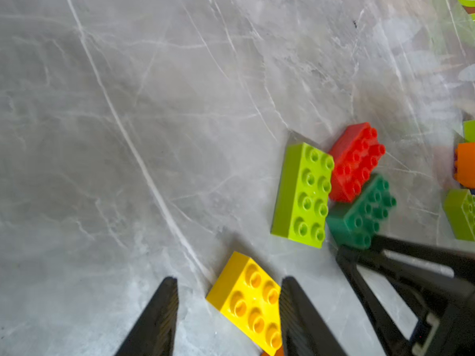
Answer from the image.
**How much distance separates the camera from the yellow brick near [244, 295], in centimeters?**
15.4 centimeters

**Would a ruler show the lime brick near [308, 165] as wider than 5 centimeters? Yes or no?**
no

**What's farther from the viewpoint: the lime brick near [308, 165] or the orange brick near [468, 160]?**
the orange brick

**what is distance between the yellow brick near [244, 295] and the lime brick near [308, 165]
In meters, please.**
0.091 meters

